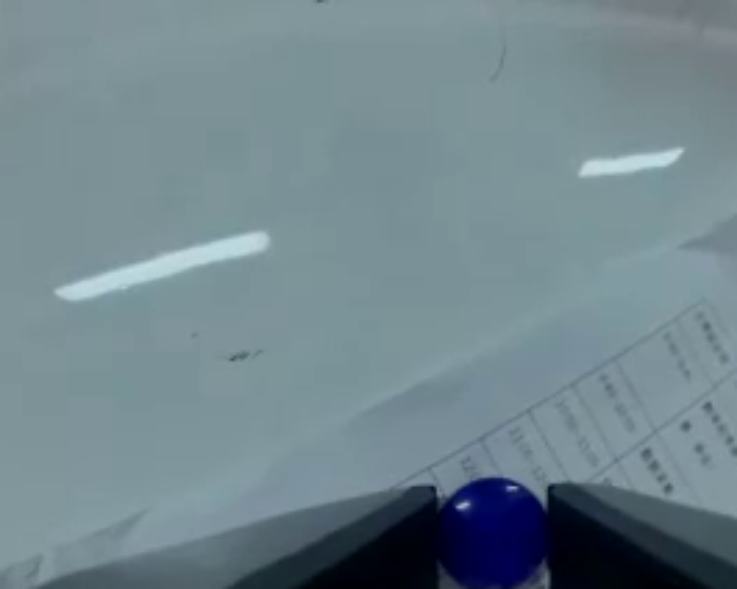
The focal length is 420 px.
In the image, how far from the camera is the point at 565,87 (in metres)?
0.153

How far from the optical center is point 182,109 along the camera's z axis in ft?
0.482

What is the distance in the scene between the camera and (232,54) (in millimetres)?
155

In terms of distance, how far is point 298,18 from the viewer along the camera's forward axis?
0.536ft

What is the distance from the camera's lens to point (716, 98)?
0.508ft

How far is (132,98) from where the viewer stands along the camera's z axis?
14.8cm

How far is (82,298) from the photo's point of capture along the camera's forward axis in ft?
0.413
